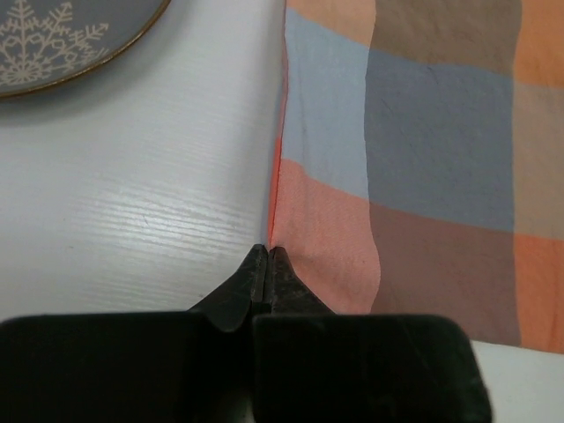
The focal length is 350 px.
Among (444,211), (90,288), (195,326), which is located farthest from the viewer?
(444,211)

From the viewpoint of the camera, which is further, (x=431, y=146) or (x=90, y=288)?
(x=431, y=146)

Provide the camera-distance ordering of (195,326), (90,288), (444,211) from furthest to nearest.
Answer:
(444,211) → (90,288) → (195,326)

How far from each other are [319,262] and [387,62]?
0.129m

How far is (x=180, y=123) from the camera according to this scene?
191mm

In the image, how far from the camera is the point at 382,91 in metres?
0.205

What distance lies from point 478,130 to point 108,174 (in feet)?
0.711

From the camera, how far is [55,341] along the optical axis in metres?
0.033

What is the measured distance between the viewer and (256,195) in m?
0.189

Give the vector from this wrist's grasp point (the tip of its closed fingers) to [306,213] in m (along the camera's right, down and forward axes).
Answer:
(0.017, -0.018, 0.035)

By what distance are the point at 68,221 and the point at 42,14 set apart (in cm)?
11.3

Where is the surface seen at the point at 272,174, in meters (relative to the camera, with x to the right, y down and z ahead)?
(-0.006, -0.023, 0.190)

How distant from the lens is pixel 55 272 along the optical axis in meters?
0.170

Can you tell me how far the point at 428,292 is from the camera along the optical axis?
191mm

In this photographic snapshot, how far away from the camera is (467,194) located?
20.4 centimetres

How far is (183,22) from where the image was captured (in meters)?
0.202

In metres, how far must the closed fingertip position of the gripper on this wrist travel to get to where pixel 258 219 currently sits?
0.040

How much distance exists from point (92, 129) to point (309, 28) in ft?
0.450

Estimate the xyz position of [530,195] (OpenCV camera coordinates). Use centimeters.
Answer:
(15.2, -1.3, 21.0)

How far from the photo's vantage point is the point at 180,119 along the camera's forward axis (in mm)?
191

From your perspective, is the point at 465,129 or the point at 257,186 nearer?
the point at 257,186

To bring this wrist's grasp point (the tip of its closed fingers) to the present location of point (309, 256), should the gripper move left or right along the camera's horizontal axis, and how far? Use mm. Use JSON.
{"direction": "right", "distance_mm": 19}

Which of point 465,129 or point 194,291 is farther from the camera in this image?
point 465,129

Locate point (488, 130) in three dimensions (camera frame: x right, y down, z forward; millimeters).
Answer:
(127, -53, 212)

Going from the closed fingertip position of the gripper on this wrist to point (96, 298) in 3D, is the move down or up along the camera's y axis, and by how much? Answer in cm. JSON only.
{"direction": "down", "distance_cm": 2.5}

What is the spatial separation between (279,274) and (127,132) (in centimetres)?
13.1

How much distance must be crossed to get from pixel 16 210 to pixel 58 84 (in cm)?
6.7
